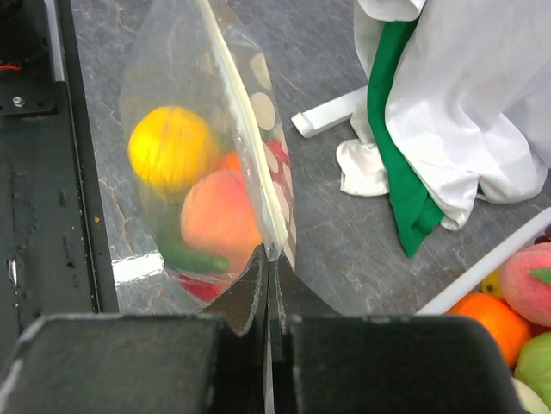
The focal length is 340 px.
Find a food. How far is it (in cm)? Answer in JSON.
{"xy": [527, 293], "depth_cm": 29.3}
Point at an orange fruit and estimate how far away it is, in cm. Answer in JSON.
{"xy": [505, 325], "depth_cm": 31.3}
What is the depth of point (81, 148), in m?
0.383
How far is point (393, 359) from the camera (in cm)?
3.1
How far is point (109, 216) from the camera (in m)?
0.357
